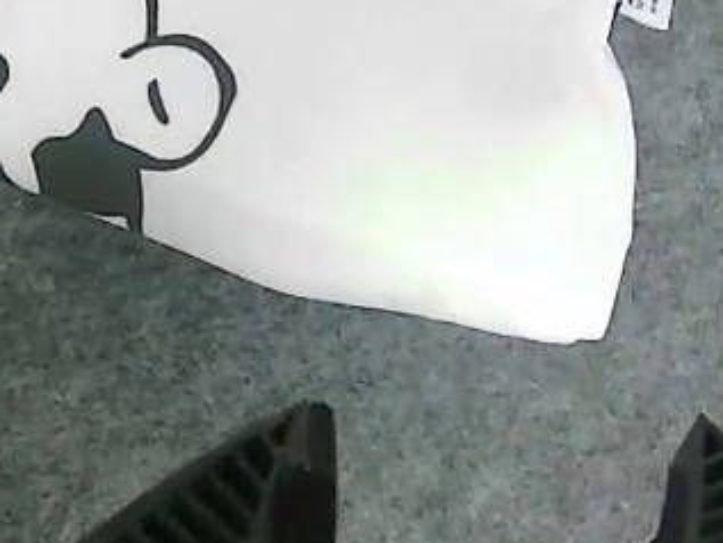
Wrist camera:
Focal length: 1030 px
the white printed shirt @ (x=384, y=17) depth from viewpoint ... 20.7 centimeters
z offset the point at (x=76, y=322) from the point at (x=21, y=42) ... 5.9 centimeters
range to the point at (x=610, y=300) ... 21.4 centimeters
